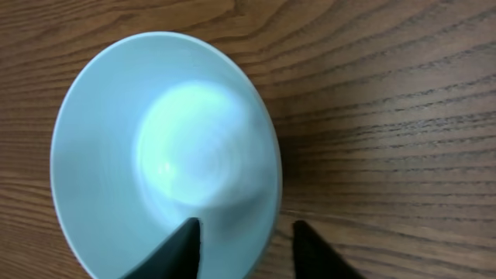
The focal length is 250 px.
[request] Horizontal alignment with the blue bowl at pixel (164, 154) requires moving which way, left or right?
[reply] left
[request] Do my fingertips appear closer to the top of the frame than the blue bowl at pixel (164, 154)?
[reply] no
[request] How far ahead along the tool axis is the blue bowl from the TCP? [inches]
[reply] 2.5 inches
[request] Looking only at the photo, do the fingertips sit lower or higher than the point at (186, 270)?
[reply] higher
